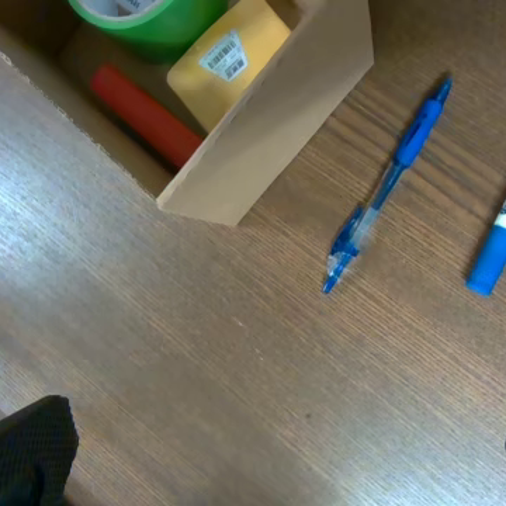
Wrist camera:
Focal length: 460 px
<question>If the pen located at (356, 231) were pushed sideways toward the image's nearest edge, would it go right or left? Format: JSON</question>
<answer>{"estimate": "right"}</answer>
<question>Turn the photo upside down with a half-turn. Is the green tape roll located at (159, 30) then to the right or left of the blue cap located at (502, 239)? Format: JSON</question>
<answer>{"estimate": "right"}</answer>
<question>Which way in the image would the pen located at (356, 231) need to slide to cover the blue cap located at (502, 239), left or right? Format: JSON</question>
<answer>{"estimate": "right"}</answer>
